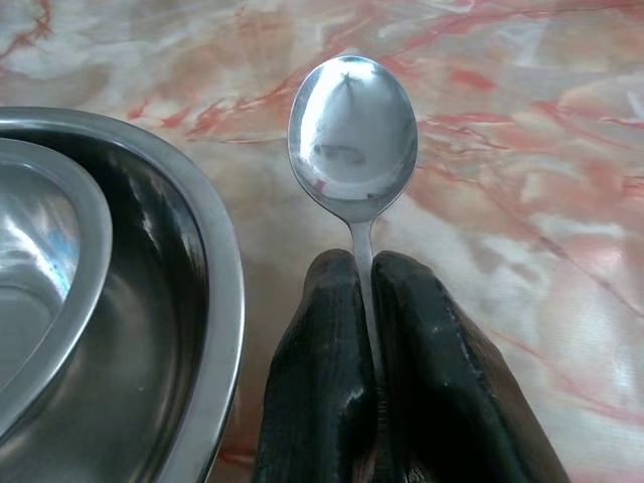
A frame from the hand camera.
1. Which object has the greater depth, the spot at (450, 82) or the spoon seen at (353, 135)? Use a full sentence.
Seen from the camera, of the spot at (450, 82) and the spoon seen at (353, 135) the further one is the spot at (450, 82).
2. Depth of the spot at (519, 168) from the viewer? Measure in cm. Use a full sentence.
The spot at (519, 168) lies at roughly 19.1cm from the camera.
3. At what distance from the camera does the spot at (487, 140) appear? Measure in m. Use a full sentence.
The range from the camera to the spot at (487, 140) is 0.205m.
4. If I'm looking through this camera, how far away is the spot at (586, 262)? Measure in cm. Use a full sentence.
Seen from the camera, the spot at (586, 262) lies at a depth of 15.6cm.
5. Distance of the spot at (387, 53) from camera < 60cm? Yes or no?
Yes.
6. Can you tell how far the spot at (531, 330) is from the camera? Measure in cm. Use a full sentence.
The spot at (531, 330) is at a depth of 13.8cm.
